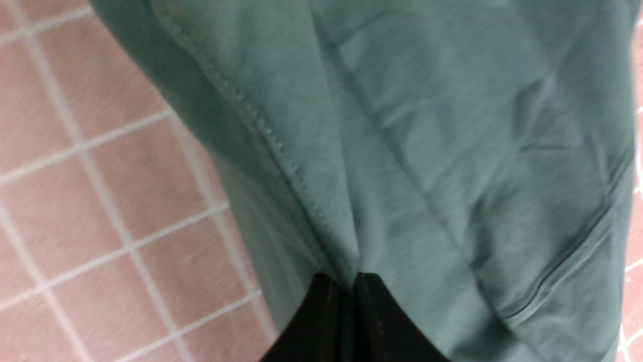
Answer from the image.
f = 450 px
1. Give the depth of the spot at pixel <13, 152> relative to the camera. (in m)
~0.194 m
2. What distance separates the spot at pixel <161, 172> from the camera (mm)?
~210 mm
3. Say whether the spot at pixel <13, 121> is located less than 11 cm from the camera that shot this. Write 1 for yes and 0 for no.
0
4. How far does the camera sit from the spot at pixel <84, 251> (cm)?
~21.0 cm
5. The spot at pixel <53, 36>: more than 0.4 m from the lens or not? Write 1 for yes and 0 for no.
0
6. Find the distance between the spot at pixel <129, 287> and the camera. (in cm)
~21.8 cm
